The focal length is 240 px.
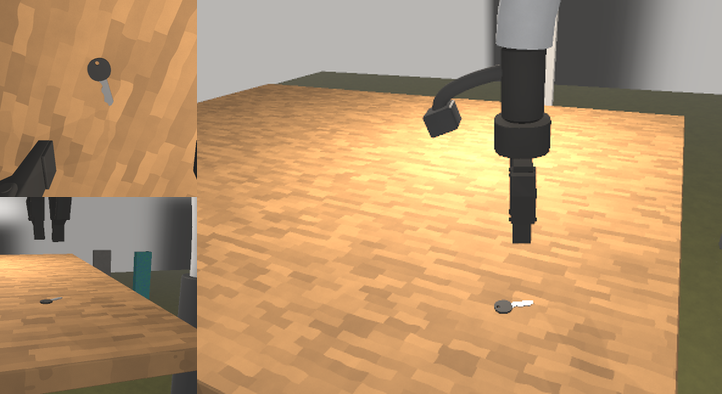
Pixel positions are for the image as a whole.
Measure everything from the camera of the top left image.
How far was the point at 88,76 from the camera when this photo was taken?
0.735 ft

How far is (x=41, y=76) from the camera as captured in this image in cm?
22.8

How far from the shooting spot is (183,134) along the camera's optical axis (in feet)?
0.785

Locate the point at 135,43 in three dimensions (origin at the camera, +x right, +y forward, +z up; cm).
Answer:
(3.3, 20.9, 4.9)

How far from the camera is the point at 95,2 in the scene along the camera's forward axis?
0.199 metres

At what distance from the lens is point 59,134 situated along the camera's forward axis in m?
0.251

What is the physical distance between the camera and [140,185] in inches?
10.53

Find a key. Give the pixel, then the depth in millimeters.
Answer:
(101, 76), 220 millimeters

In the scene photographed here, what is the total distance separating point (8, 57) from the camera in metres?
0.224

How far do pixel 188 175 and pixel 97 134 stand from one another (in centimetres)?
11.0

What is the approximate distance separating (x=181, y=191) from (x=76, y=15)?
0.218m

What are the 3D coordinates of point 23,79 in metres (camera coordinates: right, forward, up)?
(-0.070, 0.231, 0.018)

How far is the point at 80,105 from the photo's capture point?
23.6cm
